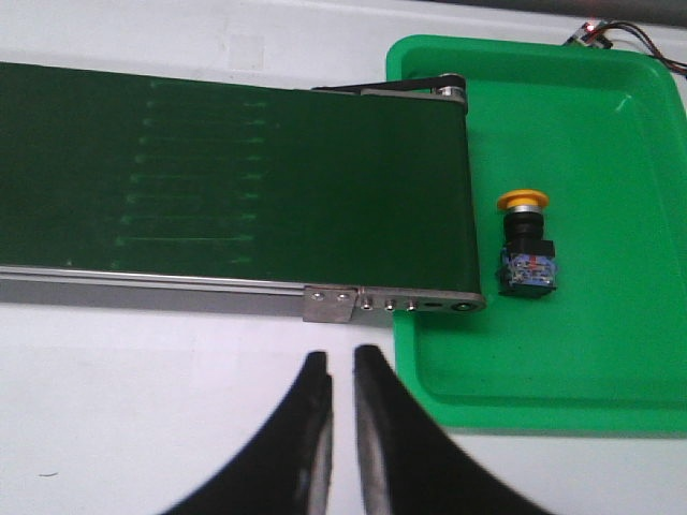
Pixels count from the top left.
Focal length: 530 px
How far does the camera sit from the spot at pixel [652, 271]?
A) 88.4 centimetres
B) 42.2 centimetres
B)
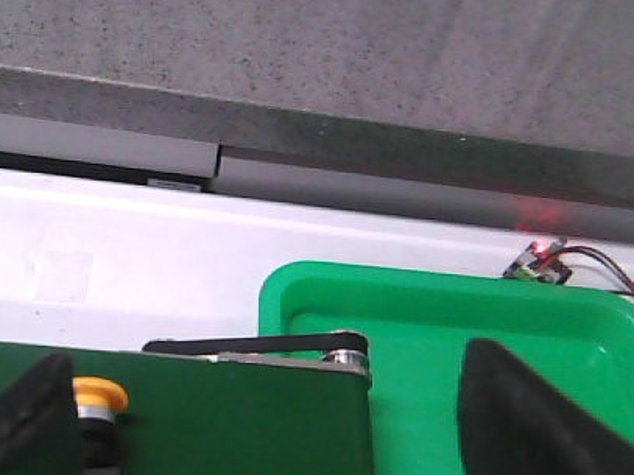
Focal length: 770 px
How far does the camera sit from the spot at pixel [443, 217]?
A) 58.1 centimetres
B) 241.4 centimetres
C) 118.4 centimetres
A)
